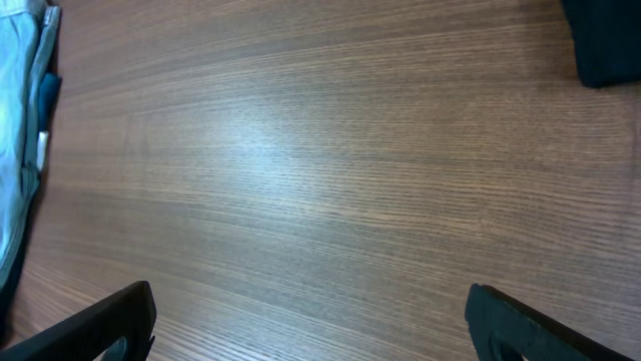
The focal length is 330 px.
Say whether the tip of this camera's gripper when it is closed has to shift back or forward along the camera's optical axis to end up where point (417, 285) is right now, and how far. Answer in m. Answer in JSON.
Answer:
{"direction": "forward", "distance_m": 0.141}

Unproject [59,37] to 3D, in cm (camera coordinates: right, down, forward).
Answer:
(-40.7, -22.4, 50.8)

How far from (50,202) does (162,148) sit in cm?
24.8

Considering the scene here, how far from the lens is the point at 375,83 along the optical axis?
0.265 metres

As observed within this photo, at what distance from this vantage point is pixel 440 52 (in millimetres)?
244

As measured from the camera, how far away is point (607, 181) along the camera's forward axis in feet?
0.633

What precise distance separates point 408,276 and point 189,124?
0.893 feet

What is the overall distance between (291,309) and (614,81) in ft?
0.907

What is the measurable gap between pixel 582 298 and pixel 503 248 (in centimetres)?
4.9

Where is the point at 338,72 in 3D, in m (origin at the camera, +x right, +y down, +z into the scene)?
(0.018, -0.092, 0.281)

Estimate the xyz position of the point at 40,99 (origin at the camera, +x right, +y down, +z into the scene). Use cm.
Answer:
(-41.7, -12.0, 48.5)

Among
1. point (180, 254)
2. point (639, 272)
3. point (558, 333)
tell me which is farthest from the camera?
point (180, 254)

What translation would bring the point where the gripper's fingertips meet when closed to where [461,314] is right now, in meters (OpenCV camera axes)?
(0.099, 0.058, 0.127)

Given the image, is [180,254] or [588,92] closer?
[588,92]

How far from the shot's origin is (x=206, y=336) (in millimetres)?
319

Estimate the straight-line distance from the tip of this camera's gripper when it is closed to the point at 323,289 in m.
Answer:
0.183

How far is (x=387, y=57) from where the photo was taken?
0.262 metres

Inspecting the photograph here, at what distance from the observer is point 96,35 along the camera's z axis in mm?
459

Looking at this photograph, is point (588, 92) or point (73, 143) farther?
point (73, 143)

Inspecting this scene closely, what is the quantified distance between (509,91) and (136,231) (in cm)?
39.9

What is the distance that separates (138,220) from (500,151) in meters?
0.378

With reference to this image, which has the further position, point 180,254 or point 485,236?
point 180,254

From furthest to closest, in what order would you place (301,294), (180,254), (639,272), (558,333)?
(180,254) > (301,294) > (639,272) > (558,333)

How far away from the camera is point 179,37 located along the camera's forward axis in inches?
14.89

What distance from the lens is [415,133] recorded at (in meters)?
0.247

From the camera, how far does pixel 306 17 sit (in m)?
0.301

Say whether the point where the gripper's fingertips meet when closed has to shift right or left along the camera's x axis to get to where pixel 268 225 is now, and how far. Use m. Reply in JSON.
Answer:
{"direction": "left", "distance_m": 0.044}
